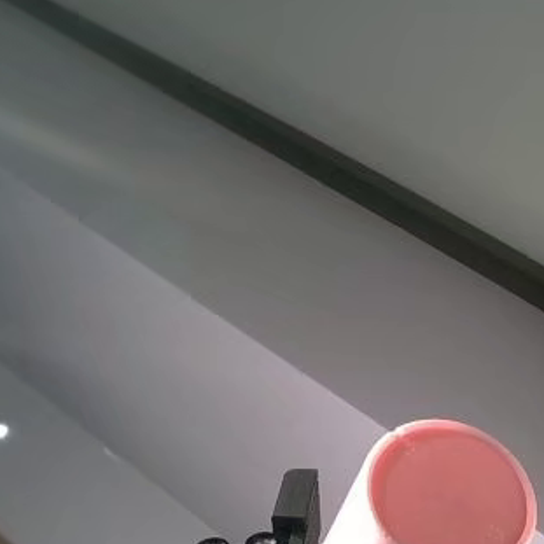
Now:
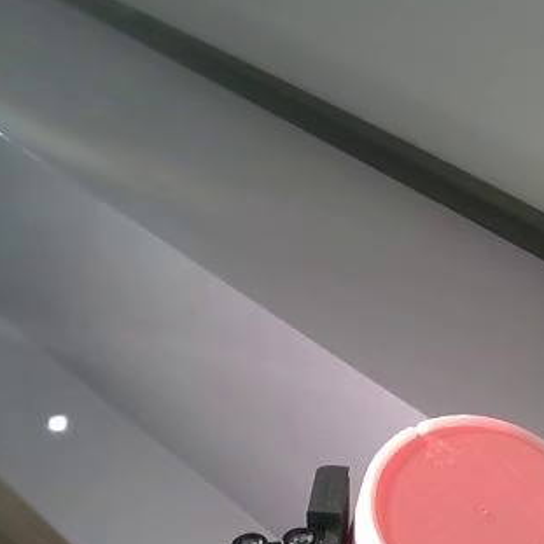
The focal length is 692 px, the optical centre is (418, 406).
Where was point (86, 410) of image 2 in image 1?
[36, 417]
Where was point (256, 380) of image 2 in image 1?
[218, 390]
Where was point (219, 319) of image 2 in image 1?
[183, 331]
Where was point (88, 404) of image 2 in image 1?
[39, 412]
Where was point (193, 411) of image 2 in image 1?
[150, 420]
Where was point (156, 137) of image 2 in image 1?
[120, 151]
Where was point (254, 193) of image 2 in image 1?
[218, 210]
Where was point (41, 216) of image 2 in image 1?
out of view
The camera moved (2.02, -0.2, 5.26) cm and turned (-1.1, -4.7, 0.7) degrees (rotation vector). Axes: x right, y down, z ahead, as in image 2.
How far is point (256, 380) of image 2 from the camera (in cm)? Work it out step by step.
Match in image 1: (218, 390)
Lens distortion: small
Without the rotation = (218, 390) rotated by (1.1, 4.7, -0.7) degrees = (278, 379)
Parallax in x = 278 - 256 = 22 px
Pixels from centre = 278 - 418 = -140 px
Depth = (focal length * move right - pixels from centre * move ahead) / parallax = (692 * 2.02 - (-140) * 5.26) / 22 = (1397.84 - (-736.4)) / 22 = 2134.24 / 22 = 97.0 cm
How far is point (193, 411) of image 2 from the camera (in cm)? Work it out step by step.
Match in image 1: (150, 420)
Lens distortion: small
Without the rotation = (150, 420) rotated by (1.1, 4.7, -0.7) degrees = (214, 409)
Parallax in x = 214 - 193 = 21 px
Pixels from centre = 214 - 418 = -204 px
Depth = (focal length * move right - pixels from centre * move ahead) / parallax = (692 * 2.02 - (-204) * 5.26) / 21 = (1397.84 - (-1073.04)) / 21 = 2470.88 / 21 = 117.7 cm
